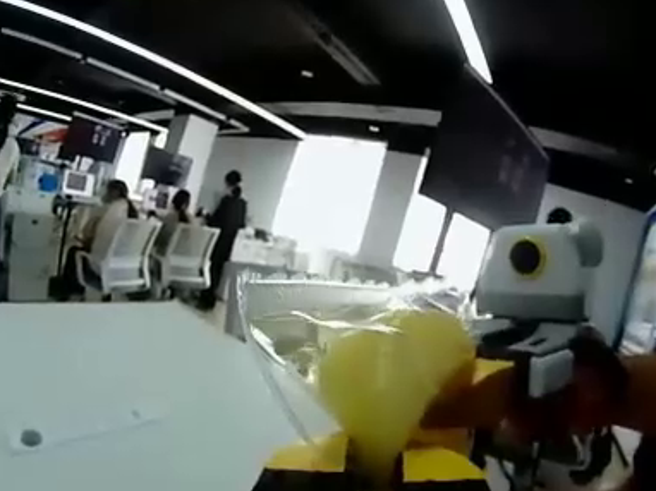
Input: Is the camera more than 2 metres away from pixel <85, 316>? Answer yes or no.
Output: No
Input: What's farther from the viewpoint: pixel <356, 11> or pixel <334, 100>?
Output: pixel <334, 100>
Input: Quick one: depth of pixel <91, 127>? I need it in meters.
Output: 2.47
